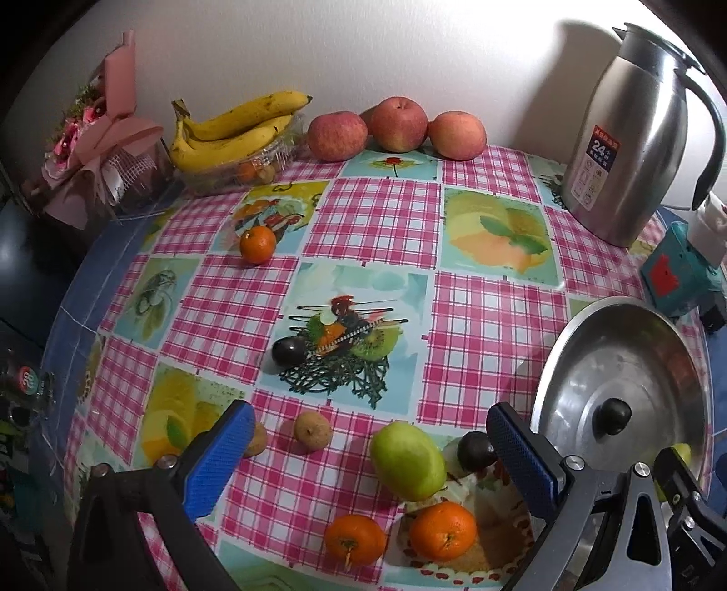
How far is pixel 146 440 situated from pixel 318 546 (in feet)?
0.605

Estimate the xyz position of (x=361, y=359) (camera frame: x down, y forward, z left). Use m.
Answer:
(0.029, 0.202, 0.005)

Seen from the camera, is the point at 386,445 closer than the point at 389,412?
Yes

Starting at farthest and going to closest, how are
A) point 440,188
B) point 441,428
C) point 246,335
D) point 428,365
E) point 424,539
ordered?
point 440,188, point 246,335, point 428,365, point 441,428, point 424,539

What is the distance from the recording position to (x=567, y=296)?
8.01 inches

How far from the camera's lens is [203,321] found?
0.769 feet

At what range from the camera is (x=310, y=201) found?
285mm

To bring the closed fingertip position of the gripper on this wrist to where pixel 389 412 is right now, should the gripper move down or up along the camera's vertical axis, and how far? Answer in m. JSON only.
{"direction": "down", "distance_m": 0.028}

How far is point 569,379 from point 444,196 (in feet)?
0.704

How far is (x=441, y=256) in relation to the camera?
234mm

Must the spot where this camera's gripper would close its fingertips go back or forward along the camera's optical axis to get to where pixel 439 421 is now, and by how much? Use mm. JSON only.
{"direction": "forward", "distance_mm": 45}

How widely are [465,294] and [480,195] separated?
0.135 meters

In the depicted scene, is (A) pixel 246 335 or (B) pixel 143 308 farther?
(B) pixel 143 308

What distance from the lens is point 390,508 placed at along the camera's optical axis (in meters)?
0.152

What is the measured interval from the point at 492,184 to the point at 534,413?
257mm

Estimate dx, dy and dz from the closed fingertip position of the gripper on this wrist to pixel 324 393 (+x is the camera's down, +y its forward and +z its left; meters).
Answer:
(0.017, 0.063, 0.031)

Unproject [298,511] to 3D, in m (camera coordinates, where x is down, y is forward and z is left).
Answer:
(0.132, 0.155, 0.048)

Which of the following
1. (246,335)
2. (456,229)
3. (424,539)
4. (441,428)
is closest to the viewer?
(424,539)

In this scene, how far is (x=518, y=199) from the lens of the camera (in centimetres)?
26.3

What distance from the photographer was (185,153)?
0.275m

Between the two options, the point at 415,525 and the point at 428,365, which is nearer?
the point at 415,525

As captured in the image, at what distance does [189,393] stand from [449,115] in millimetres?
412

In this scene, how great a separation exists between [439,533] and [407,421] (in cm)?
8.0

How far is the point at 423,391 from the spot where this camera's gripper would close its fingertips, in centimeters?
6.9

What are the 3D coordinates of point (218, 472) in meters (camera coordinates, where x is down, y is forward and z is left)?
(0.051, 0.074, 0.050)

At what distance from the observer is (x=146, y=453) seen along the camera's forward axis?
0.177 meters

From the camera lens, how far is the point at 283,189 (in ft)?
1.008
